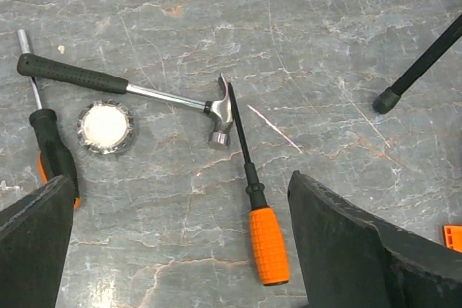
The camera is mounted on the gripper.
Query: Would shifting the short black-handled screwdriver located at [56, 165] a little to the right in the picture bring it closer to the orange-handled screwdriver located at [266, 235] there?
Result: Yes.
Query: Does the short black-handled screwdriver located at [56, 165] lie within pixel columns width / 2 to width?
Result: No.
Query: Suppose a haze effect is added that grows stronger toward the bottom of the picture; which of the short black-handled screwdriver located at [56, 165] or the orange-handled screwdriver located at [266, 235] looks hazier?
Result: The orange-handled screwdriver.
